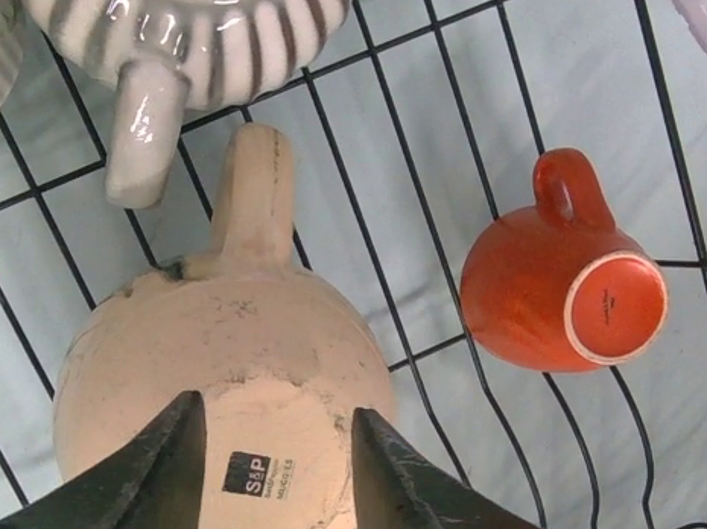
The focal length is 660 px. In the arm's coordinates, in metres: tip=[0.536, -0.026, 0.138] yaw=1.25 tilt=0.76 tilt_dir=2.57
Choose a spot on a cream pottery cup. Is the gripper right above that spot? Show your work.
Cream pottery cup: pixel (227, 326)
Spot straight below the gripper: (264, 412)
Offset right in the picture ≈ -0.007 m
Offset up in the picture ≈ 0.021 m
Picture right, in the arm's axes = (cos(yaw), sin(yaw)) = (cos(1.25), sin(1.25)) = (0.315, 0.949)
Picture up, in the arm's axes = (-sin(yaw), cos(yaw)) = (-0.949, 0.315)
Move = offset right * picture right + offset up * picture up = -0.007 * (0.315, 0.949) + 0.021 * (-0.949, 0.315) = (-0.022, 0.000) m
Target = tip + move = (0.536, -0.026) + (-0.022, 0.000) = (0.514, -0.026) m
Length of the move = sqrt((-0.022)^2 + 0.000^2) = 0.022 m
Lined up (within 0.02 m)? 0.022 >= 0.02, so no
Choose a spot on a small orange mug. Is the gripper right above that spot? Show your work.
Small orange mug: pixel (561, 283)
Spot straight below the gripper: (264, 412)
Offset right in the picture ≈ 0.108 m
Offset up in the picture ≈ 0.028 m
Picture right, in the arm's axes = (cos(yaw), sin(yaw)) = (cos(1.25), sin(1.25)) = (0.315, 0.949)
Picture up, in the arm's axes = (-sin(yaw), cos(yaw)) = (-0.949, 0.315)
Move = offset right * picture right + offset up * picture up = 0.108 * (0.315, 0.949) + 0.028 * (-0.949, 0.315) = (0.007, 0.111) m
Target = tip + move = (0.536, -0.026) + (0.007, 0.111) = (0.543, 0.085) m
Length of the move = sqrt(0.007^2 + 0.111^2) = 0.111 m
Lined up (within 0.02 m)? 0.111 >= 0.02, so no
